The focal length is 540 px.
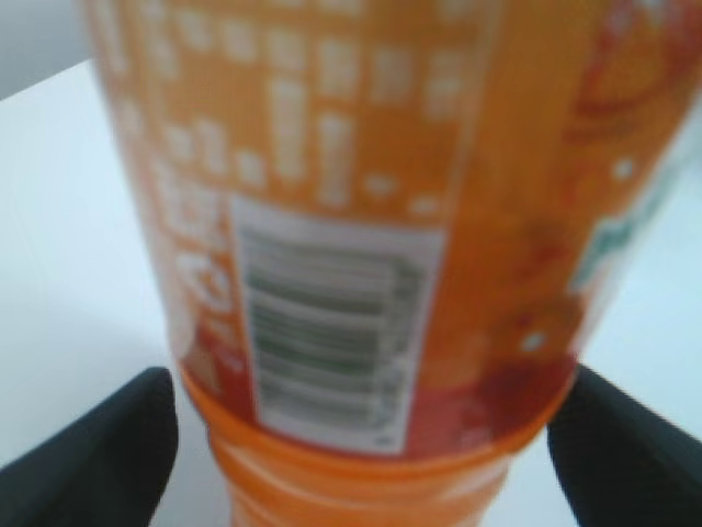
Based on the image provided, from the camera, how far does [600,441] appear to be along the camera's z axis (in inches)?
3.79

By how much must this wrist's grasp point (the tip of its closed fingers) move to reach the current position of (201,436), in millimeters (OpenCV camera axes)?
(-53, 28, 62)

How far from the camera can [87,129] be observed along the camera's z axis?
319 millimetres

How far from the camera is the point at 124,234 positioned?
0.253 m

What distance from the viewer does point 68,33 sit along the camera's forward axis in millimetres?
446

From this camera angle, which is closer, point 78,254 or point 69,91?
point 78,254

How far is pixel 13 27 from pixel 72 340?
315mm

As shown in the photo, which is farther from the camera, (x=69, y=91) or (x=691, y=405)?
(x=69, y=91)

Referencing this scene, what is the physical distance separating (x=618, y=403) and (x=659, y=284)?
0.166 metres

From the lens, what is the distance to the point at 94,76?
1.197 feet

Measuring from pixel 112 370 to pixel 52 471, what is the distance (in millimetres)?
126

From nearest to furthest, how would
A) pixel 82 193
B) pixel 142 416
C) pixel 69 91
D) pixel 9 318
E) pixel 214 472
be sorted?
pixel 142 416 → pixel 214 472 → pixel 9 318 → pixel 82 193 → pixel 69 91

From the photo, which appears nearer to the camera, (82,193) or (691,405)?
(691,405)

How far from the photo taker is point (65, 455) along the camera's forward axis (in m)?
0.083

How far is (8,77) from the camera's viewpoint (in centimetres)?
39.0

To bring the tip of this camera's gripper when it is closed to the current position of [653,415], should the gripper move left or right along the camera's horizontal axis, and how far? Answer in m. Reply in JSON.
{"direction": "right", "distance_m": 0.050}

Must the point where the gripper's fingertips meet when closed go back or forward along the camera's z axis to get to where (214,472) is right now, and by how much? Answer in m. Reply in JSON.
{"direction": "forward", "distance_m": 0.051}

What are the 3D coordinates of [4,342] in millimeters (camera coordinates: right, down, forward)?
(-130, 36, 204)

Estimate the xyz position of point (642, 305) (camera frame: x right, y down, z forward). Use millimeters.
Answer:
(122, 25, 228)

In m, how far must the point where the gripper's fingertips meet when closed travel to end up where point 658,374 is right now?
0.140

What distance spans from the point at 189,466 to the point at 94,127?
0.226 metres

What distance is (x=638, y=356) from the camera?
0.686 ft

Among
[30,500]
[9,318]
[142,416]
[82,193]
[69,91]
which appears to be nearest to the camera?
[30,500]

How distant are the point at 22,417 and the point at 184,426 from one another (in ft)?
0.175

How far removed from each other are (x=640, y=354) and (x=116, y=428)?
19.2cm

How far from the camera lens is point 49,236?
0.248m

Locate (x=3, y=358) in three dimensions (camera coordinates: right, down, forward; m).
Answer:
(-0.127, 0.041, 0.199)
